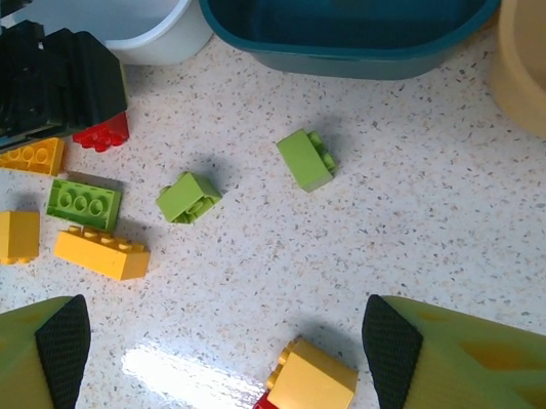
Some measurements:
1. To crop the green brick at 82,204 out of this picture while leaving the green lego at 192,196 in, which edge, right or left, should the crop come from?
Left
2. Is the green brick at 82,204's pixel column index in the image lower than the green lego at 192,196's?
Yes
3. To slide the yellow brick at 106,254 away from the centre of the photo, which side of it should you push on, right or left?
Right
